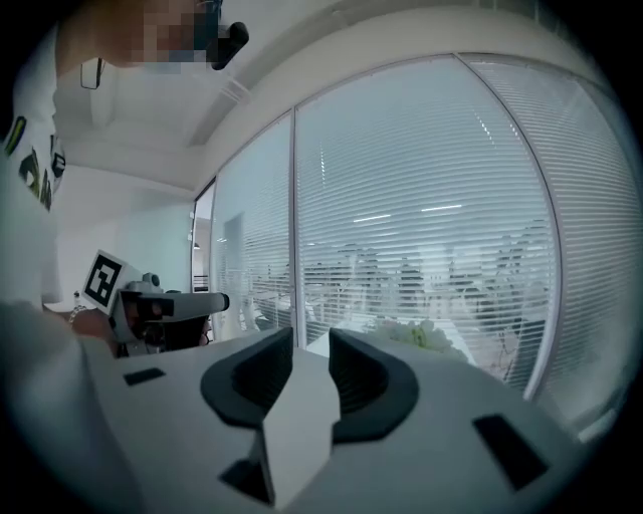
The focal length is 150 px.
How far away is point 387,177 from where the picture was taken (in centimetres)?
52.6

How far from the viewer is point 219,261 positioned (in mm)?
1185

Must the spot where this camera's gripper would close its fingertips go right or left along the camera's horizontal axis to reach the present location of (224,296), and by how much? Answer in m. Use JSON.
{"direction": "left", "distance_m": 0.126}

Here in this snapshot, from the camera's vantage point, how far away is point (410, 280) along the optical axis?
476 mm

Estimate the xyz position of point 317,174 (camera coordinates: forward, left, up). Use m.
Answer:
(0.689, 0.017, 0.392)

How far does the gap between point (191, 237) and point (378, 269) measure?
2444mm

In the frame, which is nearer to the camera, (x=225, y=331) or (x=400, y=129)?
(x=400, y=129)

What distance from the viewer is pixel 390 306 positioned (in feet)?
1.659

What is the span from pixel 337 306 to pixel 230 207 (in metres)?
1.146

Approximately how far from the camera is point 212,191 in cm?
161.0

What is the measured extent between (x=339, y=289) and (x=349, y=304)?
7.3 cm

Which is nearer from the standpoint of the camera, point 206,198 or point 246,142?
point 246,142

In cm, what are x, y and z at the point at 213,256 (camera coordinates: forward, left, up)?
(126.5, 102.4, -2.0)

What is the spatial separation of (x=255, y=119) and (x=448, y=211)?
1665 millimetres

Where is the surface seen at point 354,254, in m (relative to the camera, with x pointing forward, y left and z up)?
(0.585, -0.128, 0.000)

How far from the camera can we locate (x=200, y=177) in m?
1.764

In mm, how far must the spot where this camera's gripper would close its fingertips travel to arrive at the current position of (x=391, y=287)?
481

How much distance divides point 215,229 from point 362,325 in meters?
1.470

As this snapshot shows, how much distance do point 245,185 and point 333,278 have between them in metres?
0.969

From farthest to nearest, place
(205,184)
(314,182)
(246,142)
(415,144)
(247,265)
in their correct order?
(205,184) > (246,142) > (247,265) > (314,182) > (415,144)

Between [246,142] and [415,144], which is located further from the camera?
[246,142]

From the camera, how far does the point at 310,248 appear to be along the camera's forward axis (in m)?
0.689

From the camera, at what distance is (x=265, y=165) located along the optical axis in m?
0.913

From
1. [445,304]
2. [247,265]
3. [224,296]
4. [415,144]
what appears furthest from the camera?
[247,265]

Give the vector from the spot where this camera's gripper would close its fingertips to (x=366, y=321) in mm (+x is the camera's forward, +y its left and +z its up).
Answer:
(440, -180, -208)

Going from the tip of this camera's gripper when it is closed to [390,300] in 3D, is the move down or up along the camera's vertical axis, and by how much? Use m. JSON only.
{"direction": "down", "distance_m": 0.114}

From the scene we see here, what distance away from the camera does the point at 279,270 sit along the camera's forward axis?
30.79 inches
